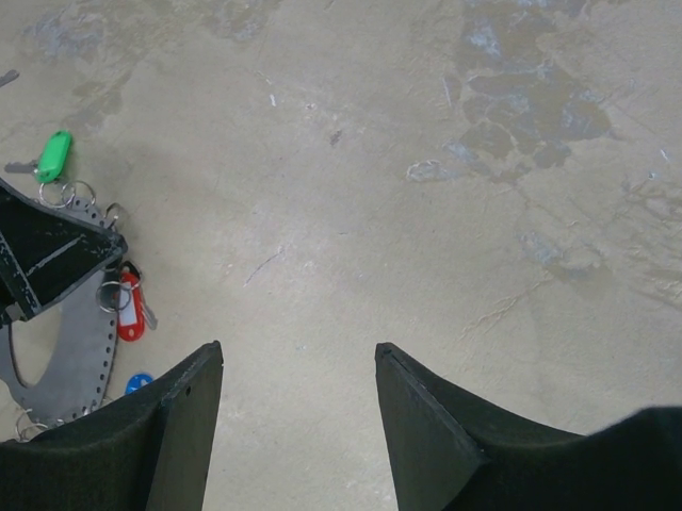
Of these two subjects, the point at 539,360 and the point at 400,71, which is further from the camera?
the point at 400,71

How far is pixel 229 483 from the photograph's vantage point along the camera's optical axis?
29.4 centimetres

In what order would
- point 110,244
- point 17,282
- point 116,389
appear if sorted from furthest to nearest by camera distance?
point 116,389
point 110,244
point 17,282

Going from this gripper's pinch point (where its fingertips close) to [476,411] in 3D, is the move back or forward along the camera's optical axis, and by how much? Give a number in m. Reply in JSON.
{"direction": "back", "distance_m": 0.058}

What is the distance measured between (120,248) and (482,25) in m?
0.27

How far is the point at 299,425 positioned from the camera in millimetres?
289

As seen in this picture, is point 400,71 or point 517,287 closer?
point 517,287

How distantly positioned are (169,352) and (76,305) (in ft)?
0.28

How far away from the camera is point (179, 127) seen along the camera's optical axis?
1.073 feet

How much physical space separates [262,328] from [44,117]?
0.25m

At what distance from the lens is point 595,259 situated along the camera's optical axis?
0.27 meters

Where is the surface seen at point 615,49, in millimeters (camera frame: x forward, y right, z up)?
(280, 158, 119)

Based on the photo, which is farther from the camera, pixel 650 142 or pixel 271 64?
pixel 271 64

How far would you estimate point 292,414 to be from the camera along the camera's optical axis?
29.1 cm

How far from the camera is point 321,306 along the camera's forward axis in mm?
295

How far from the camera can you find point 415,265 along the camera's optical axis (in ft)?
0.94

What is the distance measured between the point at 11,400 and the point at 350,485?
26.4cm

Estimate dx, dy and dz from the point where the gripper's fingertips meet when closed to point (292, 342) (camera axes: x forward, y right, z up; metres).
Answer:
(0.149, -0.018, -0.028)

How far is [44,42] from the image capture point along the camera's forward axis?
0.36 metres

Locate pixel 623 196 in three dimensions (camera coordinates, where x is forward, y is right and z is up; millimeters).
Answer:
(271, 158, 33)

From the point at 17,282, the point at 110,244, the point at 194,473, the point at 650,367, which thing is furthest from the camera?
the point at 110,244

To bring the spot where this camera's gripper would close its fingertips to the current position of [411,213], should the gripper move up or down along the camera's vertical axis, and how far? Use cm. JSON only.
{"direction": "up", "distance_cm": 5.4}

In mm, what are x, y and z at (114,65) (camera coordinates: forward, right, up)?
(343, -175, 147)

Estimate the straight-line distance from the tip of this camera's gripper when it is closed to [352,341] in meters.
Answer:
0.15

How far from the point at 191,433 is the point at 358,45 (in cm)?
27.7

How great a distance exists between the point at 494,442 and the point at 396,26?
29.7 cm

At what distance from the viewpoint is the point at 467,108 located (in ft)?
0.96
